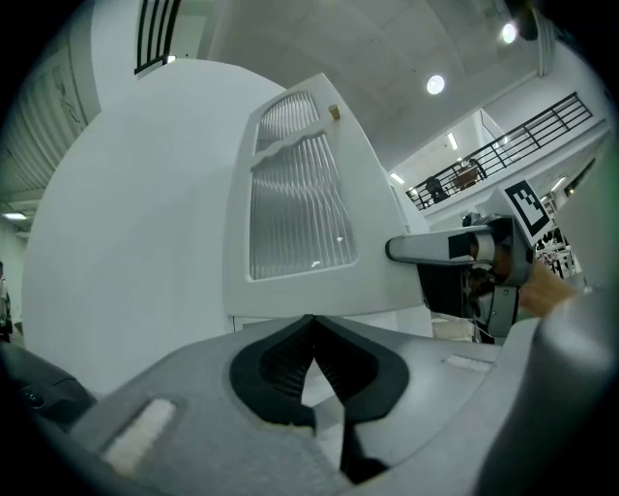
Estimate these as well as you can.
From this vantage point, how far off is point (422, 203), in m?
Maybe 3.452 m.
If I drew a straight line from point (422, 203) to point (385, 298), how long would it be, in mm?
I get 4683 mm.
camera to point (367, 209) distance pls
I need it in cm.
Close to 16.2 cm.
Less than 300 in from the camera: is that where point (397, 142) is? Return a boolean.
True
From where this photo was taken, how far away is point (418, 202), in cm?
The depth is 360.9 cm.
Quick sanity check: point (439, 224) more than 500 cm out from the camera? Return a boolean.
False
